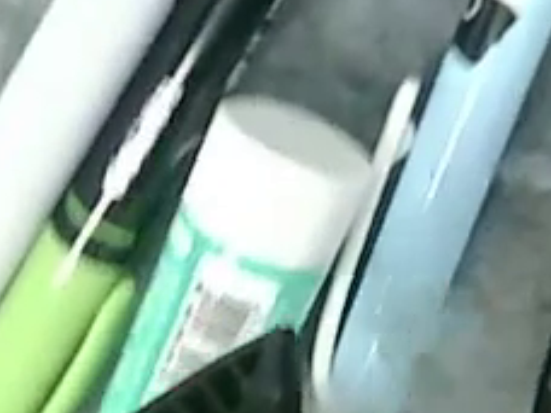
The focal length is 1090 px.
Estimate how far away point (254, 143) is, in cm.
12.5
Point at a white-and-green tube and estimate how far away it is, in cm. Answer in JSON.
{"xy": [233, 247], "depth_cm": 12.6}
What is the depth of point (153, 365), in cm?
13.3
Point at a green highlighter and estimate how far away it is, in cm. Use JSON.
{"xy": [37, 370], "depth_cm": 13.8}
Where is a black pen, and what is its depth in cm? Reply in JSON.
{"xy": [206, 80], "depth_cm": 12.8}
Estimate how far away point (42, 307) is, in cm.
13.6
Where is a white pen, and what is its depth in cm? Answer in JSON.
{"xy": [61, 136], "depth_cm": 13.1}
